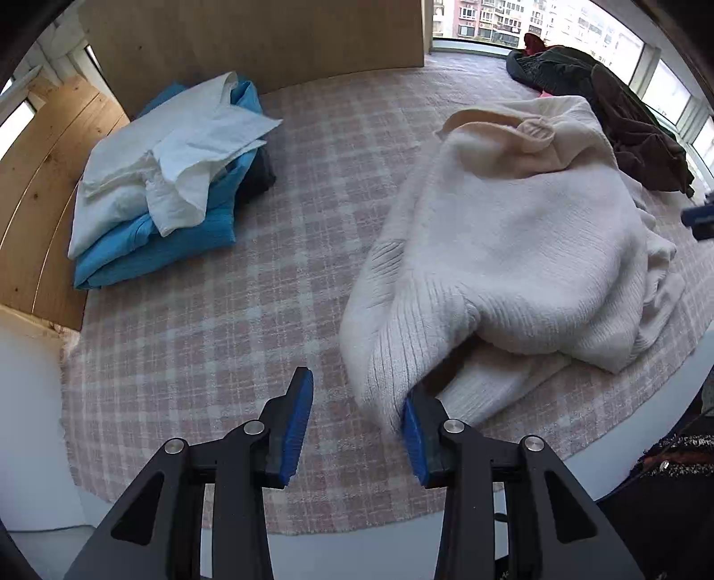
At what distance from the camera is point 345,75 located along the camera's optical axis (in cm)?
34.4

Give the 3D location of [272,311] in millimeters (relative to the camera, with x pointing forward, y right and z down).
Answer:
(216, -65, 7)

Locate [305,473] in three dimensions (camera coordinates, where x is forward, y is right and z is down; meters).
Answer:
(0.172, -0.036, 0.126)

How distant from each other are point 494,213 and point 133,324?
1.201 feet

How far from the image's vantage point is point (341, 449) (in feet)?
0.579

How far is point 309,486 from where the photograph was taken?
0.168 metres

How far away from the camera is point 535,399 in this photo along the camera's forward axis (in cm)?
16.8

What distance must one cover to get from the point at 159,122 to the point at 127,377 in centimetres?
29.2

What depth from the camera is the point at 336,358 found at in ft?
0.652

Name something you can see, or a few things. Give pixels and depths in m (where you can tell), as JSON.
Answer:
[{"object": "wooden panel", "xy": [267, 40]}, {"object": "pink checked mat", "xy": [223, 334], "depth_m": 0.214}, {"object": "cream knit sweater", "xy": [513, 232], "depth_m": 0.174}]

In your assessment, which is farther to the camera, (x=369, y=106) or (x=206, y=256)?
(x=369, y=106)

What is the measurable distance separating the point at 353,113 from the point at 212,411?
1.218 ft

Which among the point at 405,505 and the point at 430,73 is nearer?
the point at 405,505

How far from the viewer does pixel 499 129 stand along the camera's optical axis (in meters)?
0.187

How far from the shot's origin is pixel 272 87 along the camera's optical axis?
343mm

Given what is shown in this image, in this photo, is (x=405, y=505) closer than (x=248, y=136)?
Yes

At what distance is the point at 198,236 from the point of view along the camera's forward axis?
0.708 feet

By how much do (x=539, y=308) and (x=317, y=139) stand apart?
0.291m
